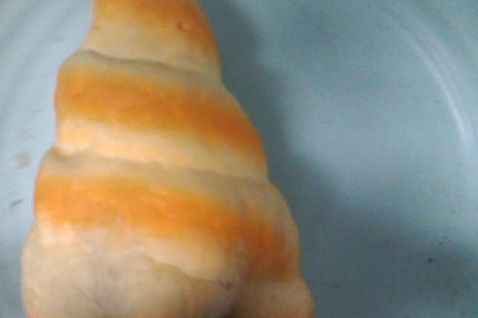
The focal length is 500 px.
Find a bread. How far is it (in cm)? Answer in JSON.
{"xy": [163, 235], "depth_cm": 10.6}
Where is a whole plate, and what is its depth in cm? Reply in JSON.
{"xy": [368, 86], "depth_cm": 17.3}
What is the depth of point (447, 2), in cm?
15.7
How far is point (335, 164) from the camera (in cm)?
17.6
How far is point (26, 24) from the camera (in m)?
0.157
